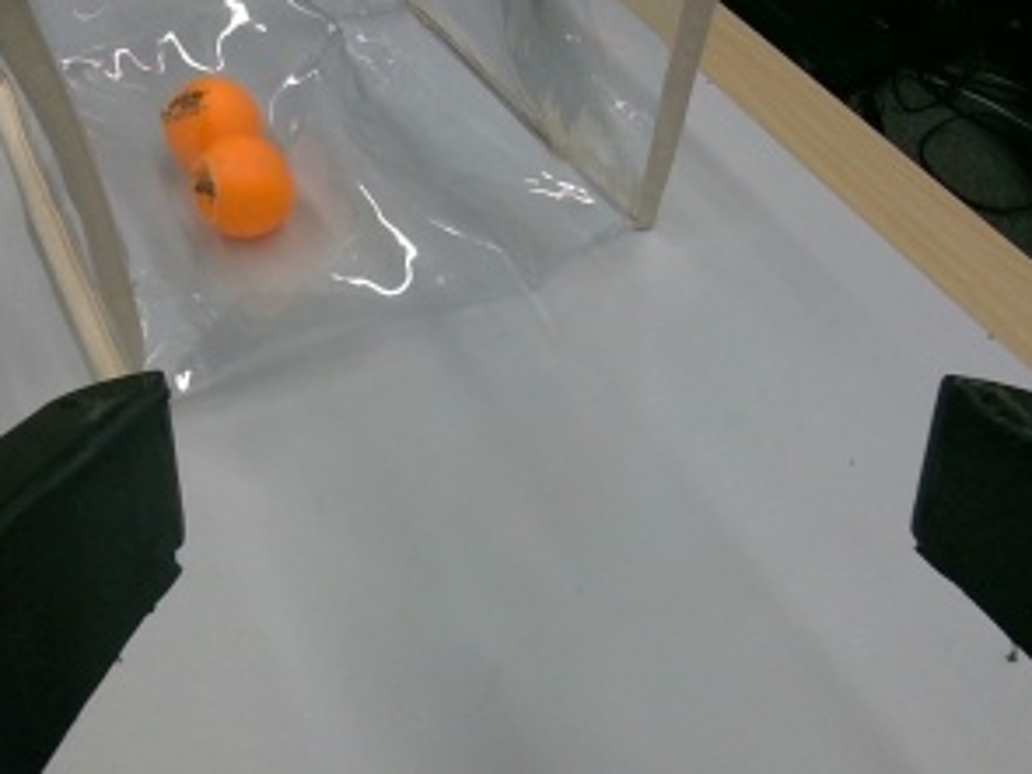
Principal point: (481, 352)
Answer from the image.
Give the orange ball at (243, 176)'s coordinates in the camera frame, in centimeters, with axes x right, y down, z forward.
(-9.4, -6.9, 29.9)
